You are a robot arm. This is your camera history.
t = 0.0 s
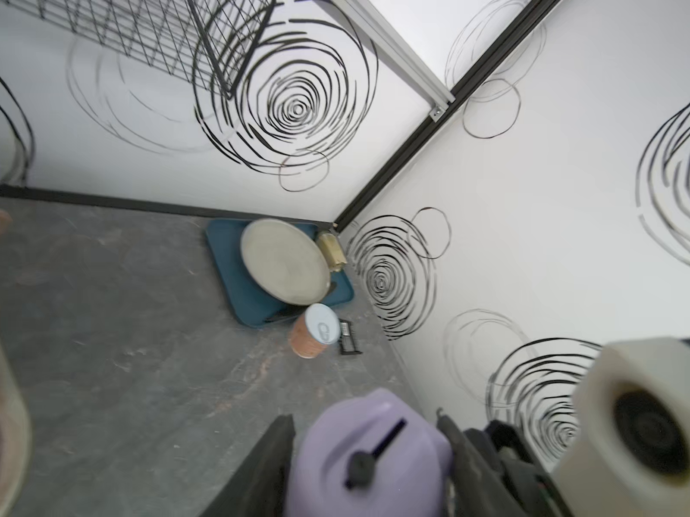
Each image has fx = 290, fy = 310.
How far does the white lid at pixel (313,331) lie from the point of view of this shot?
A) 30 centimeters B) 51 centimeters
B)
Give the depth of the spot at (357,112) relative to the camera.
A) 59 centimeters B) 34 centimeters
A)
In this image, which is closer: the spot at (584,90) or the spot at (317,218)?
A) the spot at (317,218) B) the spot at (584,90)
B)
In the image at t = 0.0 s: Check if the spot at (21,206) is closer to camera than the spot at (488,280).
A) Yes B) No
A)
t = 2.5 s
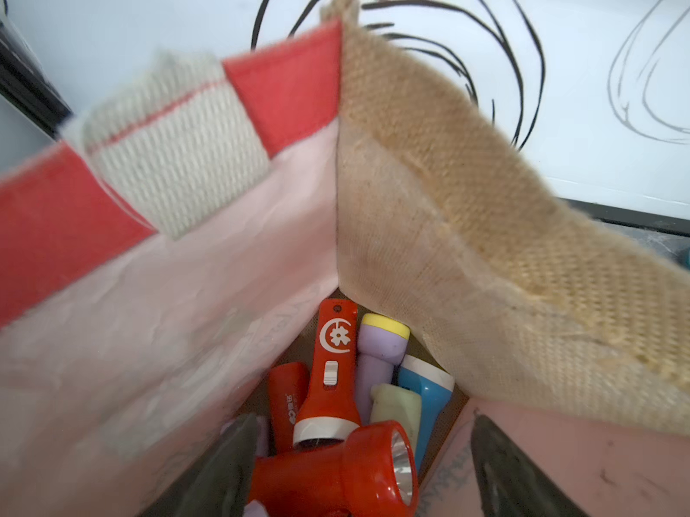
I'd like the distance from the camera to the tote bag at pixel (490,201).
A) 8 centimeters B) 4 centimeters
A)
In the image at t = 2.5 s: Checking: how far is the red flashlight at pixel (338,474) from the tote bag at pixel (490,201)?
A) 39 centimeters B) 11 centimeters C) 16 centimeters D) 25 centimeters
C)
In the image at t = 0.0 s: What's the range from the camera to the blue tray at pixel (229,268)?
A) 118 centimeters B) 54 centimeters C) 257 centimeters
B)
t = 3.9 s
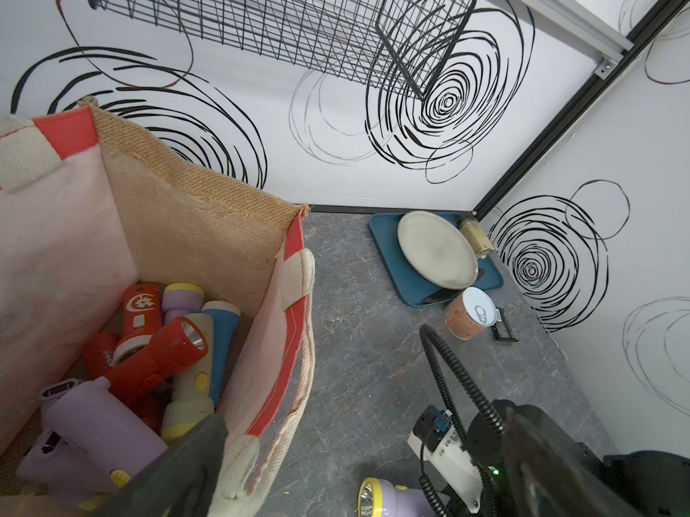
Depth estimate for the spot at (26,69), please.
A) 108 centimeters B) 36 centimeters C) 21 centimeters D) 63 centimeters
B)
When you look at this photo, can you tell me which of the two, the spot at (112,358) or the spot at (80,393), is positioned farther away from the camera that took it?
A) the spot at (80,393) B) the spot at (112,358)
B)
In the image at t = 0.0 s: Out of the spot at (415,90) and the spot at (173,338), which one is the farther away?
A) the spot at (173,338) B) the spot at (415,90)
B)
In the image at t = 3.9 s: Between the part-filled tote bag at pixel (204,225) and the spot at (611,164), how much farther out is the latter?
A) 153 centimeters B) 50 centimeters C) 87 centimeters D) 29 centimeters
D)
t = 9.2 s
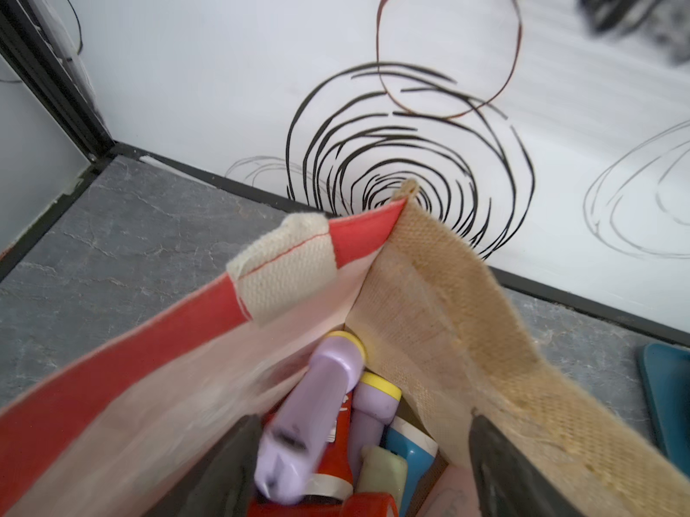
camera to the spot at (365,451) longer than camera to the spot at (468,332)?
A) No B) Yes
B)
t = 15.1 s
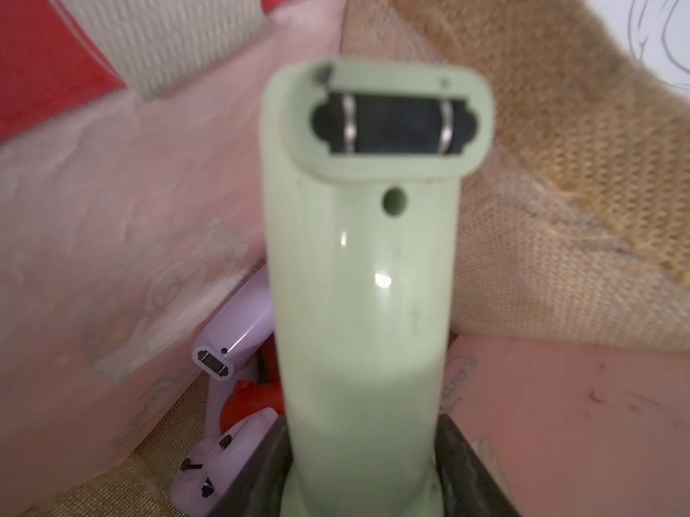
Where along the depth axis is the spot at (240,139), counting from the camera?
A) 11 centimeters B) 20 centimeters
A)
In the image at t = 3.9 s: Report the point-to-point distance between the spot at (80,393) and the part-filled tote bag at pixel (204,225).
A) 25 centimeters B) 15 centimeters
B)
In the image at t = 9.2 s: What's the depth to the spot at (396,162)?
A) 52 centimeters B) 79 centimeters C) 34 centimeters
C)
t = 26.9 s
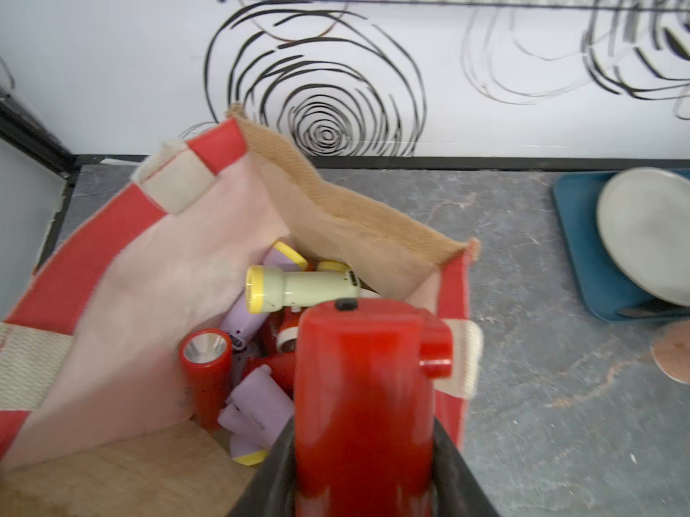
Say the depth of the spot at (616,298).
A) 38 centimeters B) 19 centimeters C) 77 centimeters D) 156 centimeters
A)
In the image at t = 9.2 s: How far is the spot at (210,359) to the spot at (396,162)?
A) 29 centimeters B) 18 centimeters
A)
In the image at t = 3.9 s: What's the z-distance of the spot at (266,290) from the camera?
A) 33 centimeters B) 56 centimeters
A)
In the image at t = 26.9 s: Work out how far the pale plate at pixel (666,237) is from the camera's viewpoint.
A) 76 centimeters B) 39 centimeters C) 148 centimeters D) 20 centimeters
B)
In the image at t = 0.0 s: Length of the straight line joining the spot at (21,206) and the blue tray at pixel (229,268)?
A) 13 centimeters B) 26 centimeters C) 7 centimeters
B)
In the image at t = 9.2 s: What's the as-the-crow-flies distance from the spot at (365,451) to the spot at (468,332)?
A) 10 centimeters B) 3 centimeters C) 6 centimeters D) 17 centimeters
D)
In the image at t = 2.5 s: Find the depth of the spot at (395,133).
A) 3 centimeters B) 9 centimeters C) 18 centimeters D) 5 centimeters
B)
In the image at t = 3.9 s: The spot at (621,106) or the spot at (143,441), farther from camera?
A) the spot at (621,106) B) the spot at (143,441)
A)
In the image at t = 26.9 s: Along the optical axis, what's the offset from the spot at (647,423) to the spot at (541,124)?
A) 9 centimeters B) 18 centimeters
A)
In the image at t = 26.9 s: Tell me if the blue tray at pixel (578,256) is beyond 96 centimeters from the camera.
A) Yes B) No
B)
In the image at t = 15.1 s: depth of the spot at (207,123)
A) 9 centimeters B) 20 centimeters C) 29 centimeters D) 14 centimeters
A)
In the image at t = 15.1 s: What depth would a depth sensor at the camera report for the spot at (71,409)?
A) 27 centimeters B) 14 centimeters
B)
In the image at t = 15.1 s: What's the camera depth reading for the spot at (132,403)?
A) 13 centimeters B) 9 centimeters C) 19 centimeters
C)
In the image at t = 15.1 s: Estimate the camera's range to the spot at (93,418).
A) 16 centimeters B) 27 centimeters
A)
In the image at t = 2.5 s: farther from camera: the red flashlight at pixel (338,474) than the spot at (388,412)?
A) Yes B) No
B)
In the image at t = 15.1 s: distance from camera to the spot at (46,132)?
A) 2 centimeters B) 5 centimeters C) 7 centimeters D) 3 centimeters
C)
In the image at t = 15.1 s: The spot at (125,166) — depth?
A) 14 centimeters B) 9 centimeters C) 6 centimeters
B)
